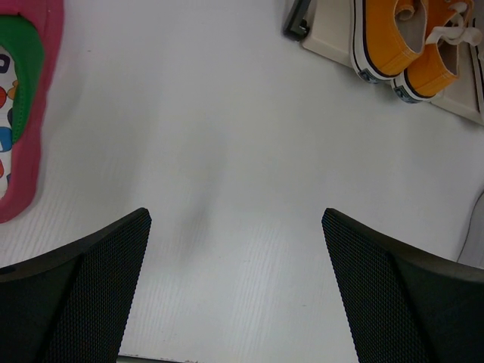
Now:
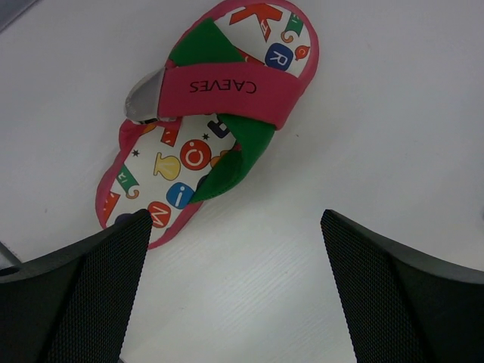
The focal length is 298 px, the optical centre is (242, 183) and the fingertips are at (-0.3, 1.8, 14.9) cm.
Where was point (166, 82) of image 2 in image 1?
out of view
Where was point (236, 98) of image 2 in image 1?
out of view
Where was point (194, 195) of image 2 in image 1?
[12, 132]
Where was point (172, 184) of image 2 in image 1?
out of view
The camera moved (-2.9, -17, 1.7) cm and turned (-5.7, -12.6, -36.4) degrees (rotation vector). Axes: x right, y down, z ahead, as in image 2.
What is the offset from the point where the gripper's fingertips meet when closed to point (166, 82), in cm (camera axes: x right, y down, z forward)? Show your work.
In image 1: out of view, so can't triangulate
Depth ≈ 21.0 cm
Right of the camera = (x − centre x) × depth ÷ focal length = (166 − 242) × 21.0 ÷ 298 = -5.4 cm
Down from the camera = (y − centre y) × depth ÷ focal length = (82 − 183) × 21.0 ÷ 298 = -7.1 cm
From the fingertips = (right, down, depth) − fingertips = (-5.4, -7.1, 21.0) − (-0.3, 1.8, 14.9) = (-5.1, -8.9, 6.1) cm
Between the fingers? no
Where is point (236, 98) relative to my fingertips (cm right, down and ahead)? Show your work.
In image 1: out of view, so can't triangulate
Depth ≈ 19.9 cm
Right of the camera = (x − centre x) × depth ÷ focal length = (236 − 242) × 19.9 ÷ 298 = -0.4 cm
Down from the camera = (y − centre y) × depth ÷ focal length = (98 − 183) × 19.9 ÷ 298 = -5.7 cm
From the fingertips = (right, down, depth) − fingertips = (-0.4, -5.7, 19.9) − (-0.3, 1.8, 14.9) = (-0.1, -7.5, 5.0) cm
Between the fingers? no
